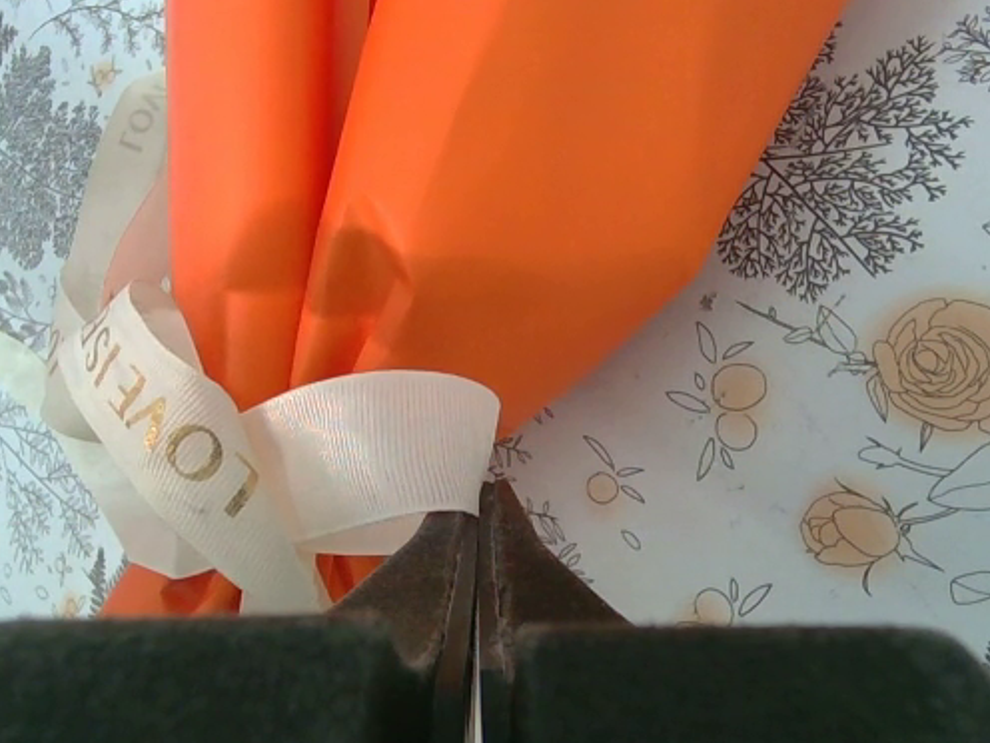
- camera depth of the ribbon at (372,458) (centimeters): 12.9
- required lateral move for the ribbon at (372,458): left
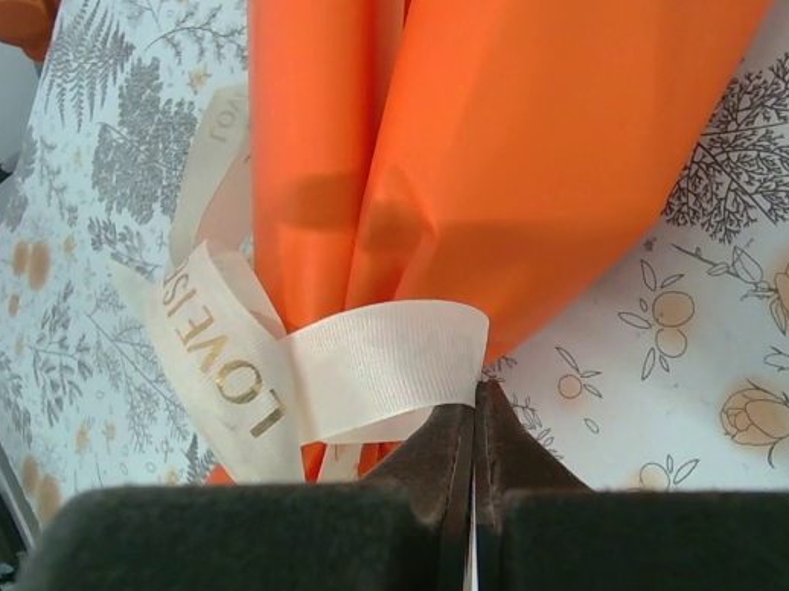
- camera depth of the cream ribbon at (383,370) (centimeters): 12.5
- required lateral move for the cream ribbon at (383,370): left
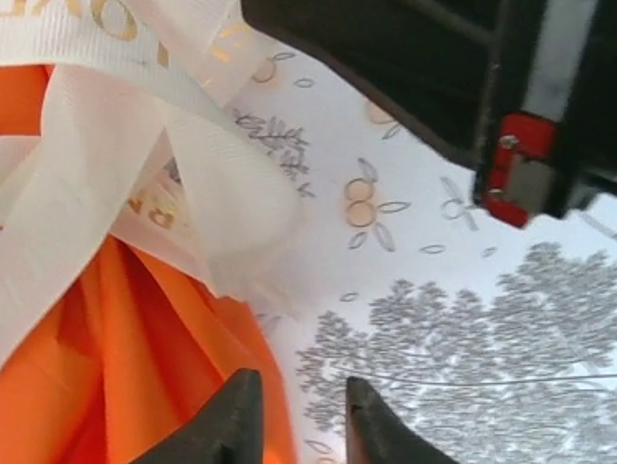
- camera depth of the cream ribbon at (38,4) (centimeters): 11.4
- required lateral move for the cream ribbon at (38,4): left
